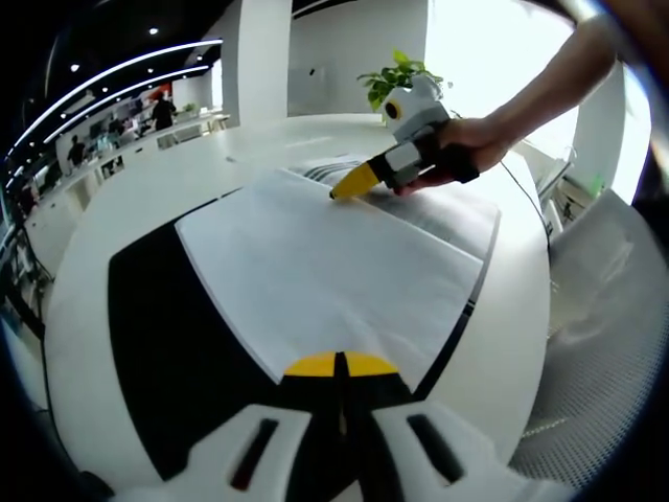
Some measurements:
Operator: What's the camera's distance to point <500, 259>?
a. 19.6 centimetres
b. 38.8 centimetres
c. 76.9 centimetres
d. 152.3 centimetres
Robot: a
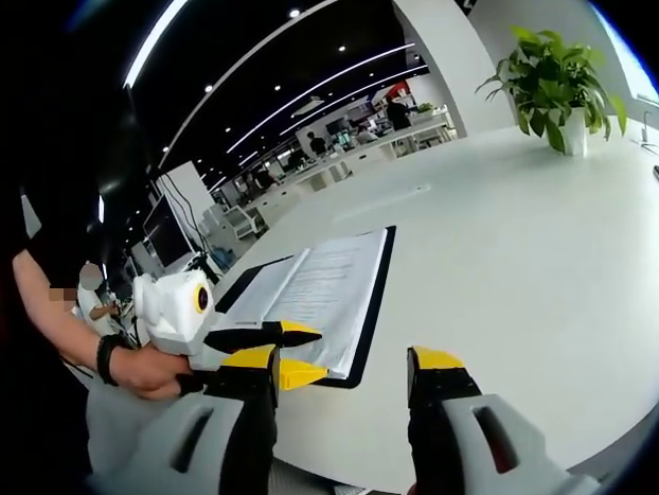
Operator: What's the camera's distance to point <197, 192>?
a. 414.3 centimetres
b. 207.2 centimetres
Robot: a
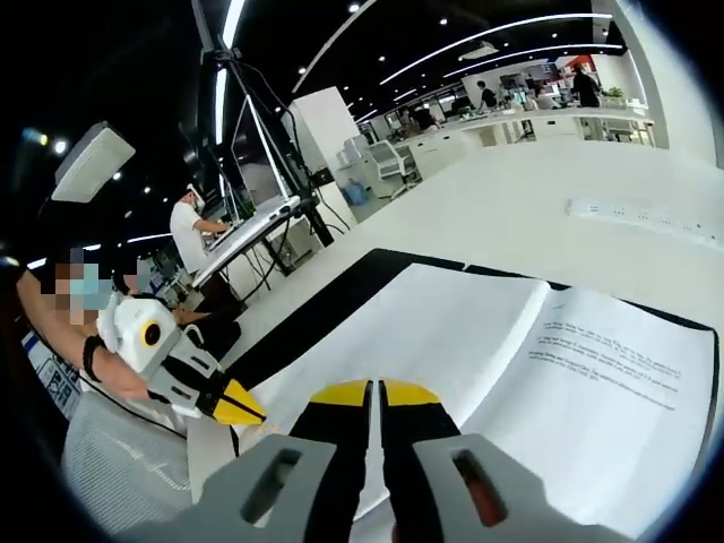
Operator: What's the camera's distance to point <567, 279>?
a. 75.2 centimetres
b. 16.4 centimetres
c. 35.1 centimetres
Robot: b
